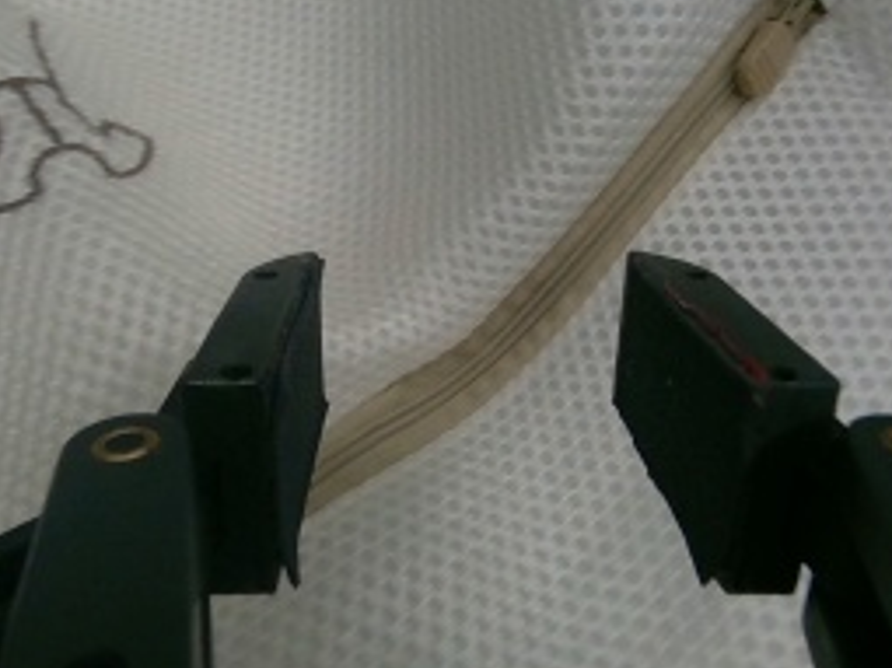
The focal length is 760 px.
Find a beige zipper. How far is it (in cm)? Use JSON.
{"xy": [428, 403], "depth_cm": 16.7}
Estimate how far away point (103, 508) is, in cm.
6.2
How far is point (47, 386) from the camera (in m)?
0.148
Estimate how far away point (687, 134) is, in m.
0.174
